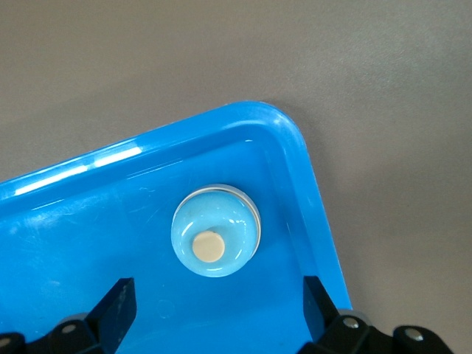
Input: Toward the tray at (x=85, y=220): must the light blue dome-shaped bell shift left or right in the frame?
Output: Left
Input: Which vertical direction in the frame moves the gripper away from the light blue dome-shaped bell?
Output: Down
Input: Should the gripper be moved down or up in the picture so that it moves toward the tray at (x=85, y=220)?
Output: Up
Input: Will moving the gripper forward by 3 cm undershoot the tray at (x=85, y=220) at the fingertips? Return a boolean.
Output: True
